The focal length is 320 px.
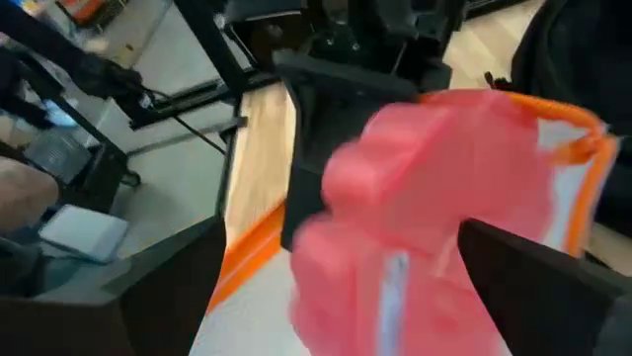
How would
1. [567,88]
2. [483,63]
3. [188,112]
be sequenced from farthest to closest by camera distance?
1. [188,112]
2. [483,63]
3. [567,88]

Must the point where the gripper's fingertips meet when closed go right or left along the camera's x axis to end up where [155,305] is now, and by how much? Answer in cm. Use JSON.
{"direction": "left", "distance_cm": 4.4}

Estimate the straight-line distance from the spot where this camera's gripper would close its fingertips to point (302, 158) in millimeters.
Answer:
34

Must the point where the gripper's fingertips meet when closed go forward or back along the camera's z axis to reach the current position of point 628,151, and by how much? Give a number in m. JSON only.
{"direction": "forward", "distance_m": 0.162}

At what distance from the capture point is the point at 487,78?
451mm

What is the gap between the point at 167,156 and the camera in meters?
1.947

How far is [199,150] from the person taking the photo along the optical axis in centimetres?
187.6

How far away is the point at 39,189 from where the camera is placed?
548 millimetres

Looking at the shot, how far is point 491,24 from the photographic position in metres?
0.537

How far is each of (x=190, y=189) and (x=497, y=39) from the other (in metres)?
1.542

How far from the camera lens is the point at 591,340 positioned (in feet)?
0.204

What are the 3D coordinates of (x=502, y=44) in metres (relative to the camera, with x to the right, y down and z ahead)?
(0.292, -0.209, 0.497)

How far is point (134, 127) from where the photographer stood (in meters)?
0.744

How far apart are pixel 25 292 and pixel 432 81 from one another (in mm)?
736

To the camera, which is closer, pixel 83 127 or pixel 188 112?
pixel 188 112

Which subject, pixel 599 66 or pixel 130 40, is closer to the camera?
pixel 599 66

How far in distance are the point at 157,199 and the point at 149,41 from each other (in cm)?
228.7

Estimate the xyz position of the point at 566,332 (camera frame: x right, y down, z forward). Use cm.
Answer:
(5.3, 3.3, 6.7)

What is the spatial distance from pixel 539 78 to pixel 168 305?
1.299ft

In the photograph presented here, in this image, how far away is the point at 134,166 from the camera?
1.993m

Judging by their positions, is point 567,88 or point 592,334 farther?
point 567,88

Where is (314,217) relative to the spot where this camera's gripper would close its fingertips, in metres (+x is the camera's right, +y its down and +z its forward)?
(-0.011, -0.004, 0.016)

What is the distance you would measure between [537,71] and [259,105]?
17.90 inches

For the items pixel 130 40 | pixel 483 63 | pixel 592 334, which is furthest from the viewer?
pixel 130 40

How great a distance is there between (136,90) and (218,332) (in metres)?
0.564

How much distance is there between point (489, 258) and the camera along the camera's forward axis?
3.57 inches

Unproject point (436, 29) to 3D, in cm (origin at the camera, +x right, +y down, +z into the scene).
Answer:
(5.0, -6.1, 13.1)
